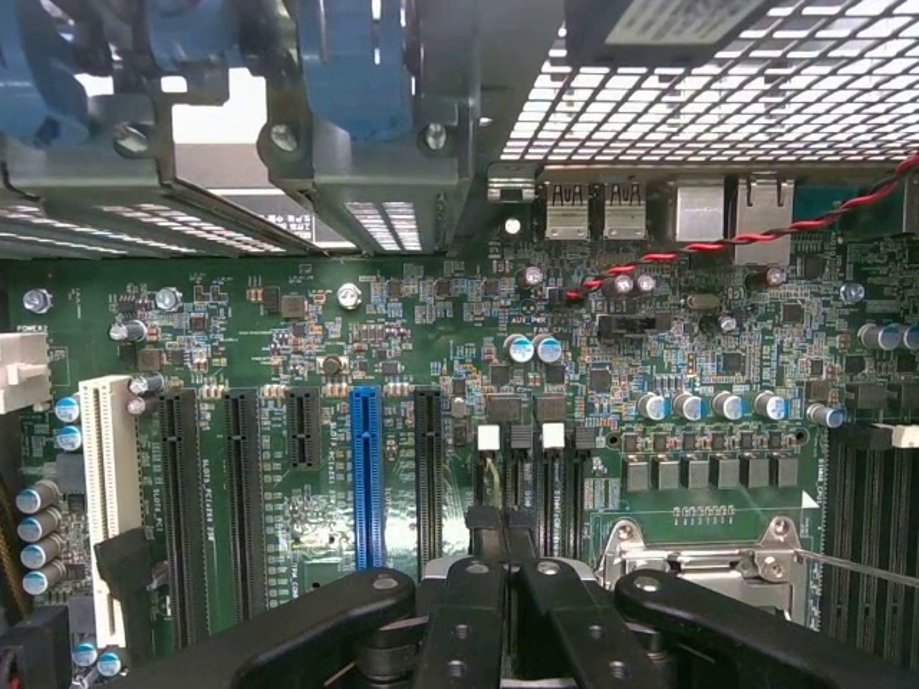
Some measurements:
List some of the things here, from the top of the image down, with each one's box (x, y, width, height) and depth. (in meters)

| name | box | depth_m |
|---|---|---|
| blue plastic part | [297, 0, 117, 142] | 0.065 |
| blue plastic part | [0, 0, 89, 148] | 0.065 |
| perforated metal panel | [501, 0, 418, 165] | 0.097 |
| cylindrical capacitor | [109, 320, 39, 23] | 0.177 |
| cylindrical capacitor | [857, 323, 43, 29] | 0.190 |
| cylindrical capacitor | [128, 372, 37, 24] | 0.175 |
| blue expansion slot | [350, 386, 35, 184] | 0.183 |
| black memory slot | [414, 388, 31, 189] | 0.187 |
| black memory slot | [159, 389, 51, 260] | 0.184 |
| black memory slot | [224, 389, 42, 233] | 0.180 |
| cylindrical capacitor | [754, 390, 33, 31] | 0.188 |
| cylindrical capacitor | [712, 392, 32, 29] | 0.187 |
| cylindrical capacitor | [673, 392, 29, 30] | 0.186 |
| cylindrical capacitor | [638, 393, 28, 28] | 0.186 |
| cylindrical capacitor | [807, 403, 37, 26] | 0.192 |
| cylindrical capacitor | [14, 479, 48, 36] | 0.181 |
| cylindrical capacitor | [17, 507, 45, 36] | 0.181 |
| cylindrical capacitor | [20, 534, 46, 36] | 0.182 |
| cylindrical capacitor | [23, 560, 43, 36] | 0.182 |

